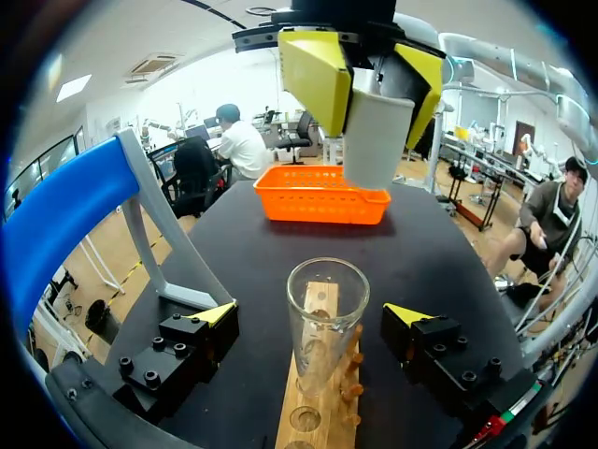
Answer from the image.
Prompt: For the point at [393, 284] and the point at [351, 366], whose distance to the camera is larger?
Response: the point at [393, 284]

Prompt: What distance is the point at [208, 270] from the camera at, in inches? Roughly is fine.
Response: The camera is 9 inches from the point at [208, 270].

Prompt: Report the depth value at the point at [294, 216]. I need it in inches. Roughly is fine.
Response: Depth: 17 inches.

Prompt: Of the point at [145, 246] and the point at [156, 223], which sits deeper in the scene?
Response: I'd go with the point at [145, 246].

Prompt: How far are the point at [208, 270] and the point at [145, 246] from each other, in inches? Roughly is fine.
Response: I'd say 4 inches.

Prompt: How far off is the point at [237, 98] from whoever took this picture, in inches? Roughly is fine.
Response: I'd estimate 165 inches.

